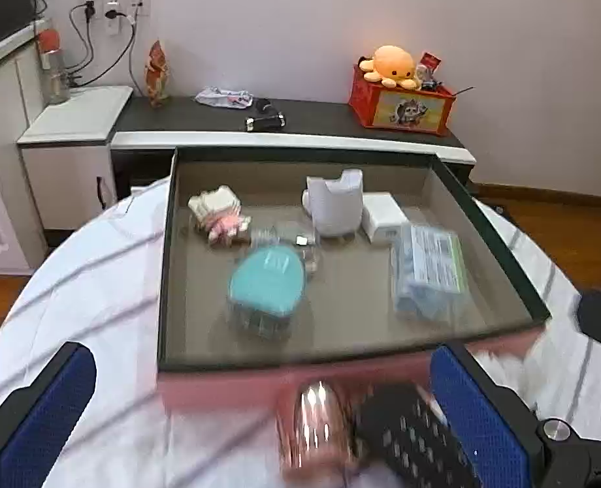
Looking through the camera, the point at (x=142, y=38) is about 1.17 m away.
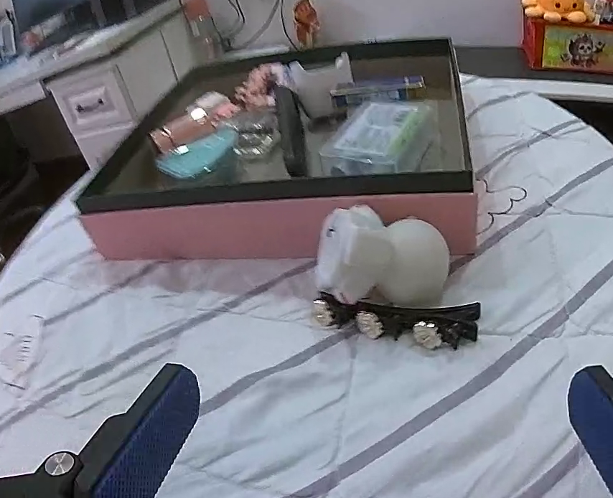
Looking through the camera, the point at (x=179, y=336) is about 0.26 m away.
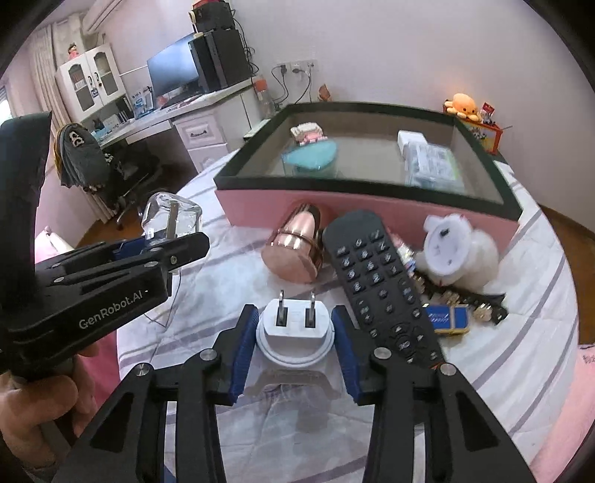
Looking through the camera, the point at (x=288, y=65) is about 1.03 m away.
